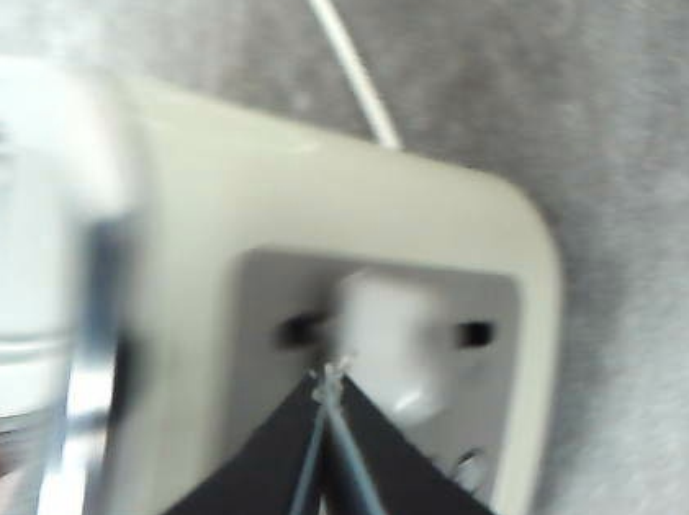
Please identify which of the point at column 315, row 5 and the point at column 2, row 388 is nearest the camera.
the point at column 2, row 388
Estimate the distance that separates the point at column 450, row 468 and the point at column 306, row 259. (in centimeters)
8.2 cm
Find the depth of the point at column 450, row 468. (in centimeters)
20.1 cm
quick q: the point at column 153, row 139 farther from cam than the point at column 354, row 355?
no
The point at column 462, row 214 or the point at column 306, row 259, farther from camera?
the point at column 462, row 214
